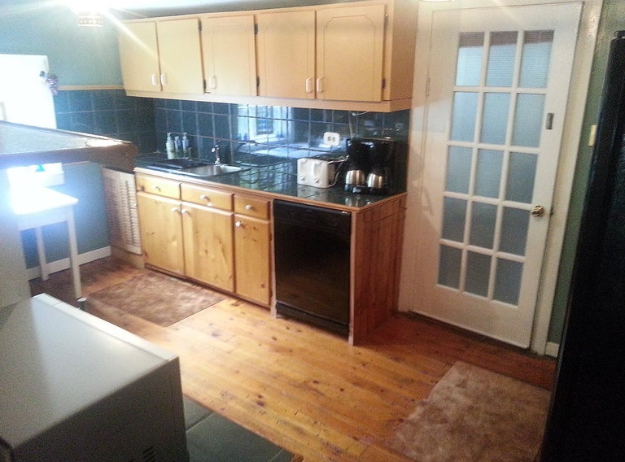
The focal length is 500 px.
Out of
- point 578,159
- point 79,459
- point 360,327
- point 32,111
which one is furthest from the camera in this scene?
point 32,111

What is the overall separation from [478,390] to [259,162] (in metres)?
2.31

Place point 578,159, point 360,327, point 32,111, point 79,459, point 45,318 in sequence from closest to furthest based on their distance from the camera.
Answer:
point 79,459
point 45,318
point 578,159
point 360,327
point 32,111

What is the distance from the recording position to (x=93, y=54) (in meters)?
4.03

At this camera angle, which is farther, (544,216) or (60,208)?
(60,208)

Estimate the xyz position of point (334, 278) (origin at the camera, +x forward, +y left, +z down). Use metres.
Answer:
(3.01, -0.13, 0.29)

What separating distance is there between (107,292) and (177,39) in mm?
1953

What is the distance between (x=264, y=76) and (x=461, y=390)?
2250 mm

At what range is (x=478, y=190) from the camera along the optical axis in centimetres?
297

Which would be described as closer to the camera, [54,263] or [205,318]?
[205,318]

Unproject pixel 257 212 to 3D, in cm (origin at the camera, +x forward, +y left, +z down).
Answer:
(322, 36, -12)

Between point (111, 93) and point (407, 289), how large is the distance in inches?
116

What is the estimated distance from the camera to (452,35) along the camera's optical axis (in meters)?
2.85

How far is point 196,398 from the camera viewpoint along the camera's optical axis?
2.53m

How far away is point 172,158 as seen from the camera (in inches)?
169

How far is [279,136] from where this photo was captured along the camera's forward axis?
3719mm

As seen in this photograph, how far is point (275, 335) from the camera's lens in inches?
124

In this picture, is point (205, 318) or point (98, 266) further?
point (98, 266)

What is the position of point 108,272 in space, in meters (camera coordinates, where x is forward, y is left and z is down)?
(4.14, 1.69, 0.34)

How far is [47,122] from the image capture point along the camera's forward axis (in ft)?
12.6

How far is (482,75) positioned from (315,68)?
97 cm

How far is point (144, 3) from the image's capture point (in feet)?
11.4

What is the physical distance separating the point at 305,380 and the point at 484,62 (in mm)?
2014
